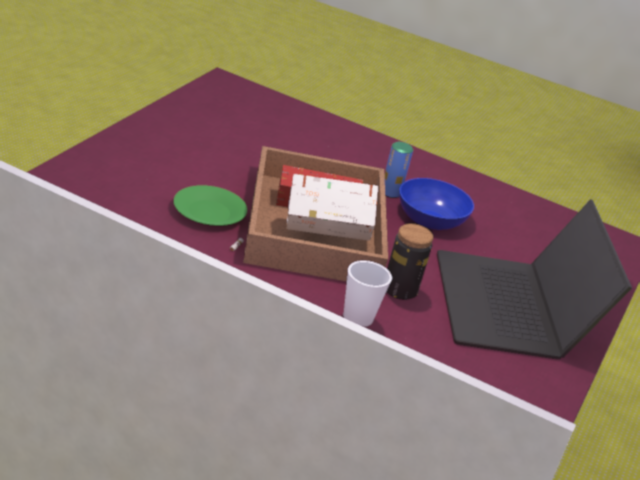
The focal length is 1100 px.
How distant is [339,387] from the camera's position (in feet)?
6.471

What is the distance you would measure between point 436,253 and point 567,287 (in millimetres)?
320

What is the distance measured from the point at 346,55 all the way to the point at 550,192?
54.18 inches

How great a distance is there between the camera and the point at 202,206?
2.513 m

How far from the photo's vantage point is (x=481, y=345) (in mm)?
2265

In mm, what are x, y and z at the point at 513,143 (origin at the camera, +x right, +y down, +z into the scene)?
(880, -439, 5019)

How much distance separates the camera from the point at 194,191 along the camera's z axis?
8.328ft

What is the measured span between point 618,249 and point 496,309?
20.52 inches

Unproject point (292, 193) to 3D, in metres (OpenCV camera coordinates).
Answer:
(-0.060, -0.102, 2.410)

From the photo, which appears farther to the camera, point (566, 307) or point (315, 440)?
point (566, 307)

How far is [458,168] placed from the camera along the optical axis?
293.4cm

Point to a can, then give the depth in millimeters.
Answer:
(397,168), 2680 millimeters

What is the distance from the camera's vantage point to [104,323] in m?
2.172

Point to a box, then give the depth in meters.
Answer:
(332, 207), 2.403 meters

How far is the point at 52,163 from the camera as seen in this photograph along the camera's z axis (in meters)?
2.549

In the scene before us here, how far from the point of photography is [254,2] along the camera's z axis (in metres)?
5.856

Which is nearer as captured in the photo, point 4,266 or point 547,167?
point 4,266

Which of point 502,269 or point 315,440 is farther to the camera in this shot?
point 502,269

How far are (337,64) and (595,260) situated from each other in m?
3.208
